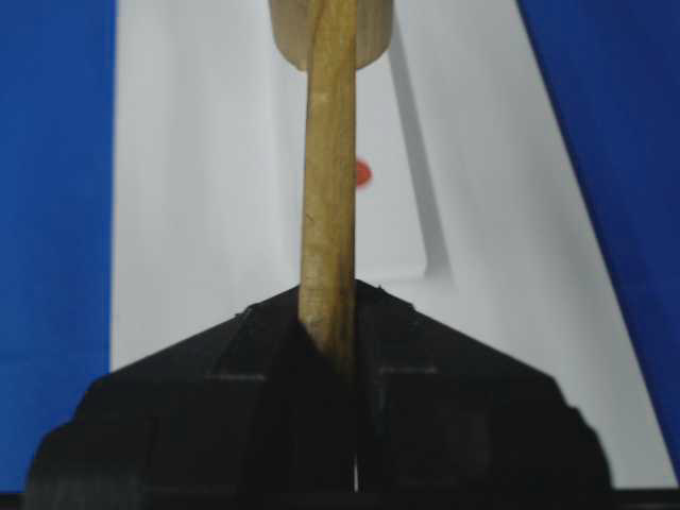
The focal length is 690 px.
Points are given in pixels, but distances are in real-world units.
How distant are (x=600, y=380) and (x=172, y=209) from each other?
0.678 feet

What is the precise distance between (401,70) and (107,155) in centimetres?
15.7

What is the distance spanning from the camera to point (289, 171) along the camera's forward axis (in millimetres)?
329

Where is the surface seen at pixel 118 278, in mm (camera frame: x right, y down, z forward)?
(-97, 6, 309)

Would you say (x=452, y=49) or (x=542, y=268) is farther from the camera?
(x=452, y=49)

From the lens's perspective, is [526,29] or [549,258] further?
[526,29]

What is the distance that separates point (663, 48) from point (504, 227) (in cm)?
15.5

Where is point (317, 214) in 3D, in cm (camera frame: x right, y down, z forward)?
(-0.3, -0.9, 12.4)

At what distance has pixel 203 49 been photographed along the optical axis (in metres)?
0.37

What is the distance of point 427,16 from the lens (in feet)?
1.26

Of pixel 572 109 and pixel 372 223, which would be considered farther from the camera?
pixel 572 109

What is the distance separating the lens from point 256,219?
0.32 meters

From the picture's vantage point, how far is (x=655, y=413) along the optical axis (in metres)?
0.29

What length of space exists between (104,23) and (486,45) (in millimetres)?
210

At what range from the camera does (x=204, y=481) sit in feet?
0.21

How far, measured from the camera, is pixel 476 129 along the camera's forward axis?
351 mm

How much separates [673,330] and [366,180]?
15.3 cm

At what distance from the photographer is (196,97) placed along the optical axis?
35.5cm

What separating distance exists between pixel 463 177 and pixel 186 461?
0.29 metres

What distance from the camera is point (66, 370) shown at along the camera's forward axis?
293 millimetres

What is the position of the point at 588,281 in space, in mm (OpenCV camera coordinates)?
(115, 7, 315)
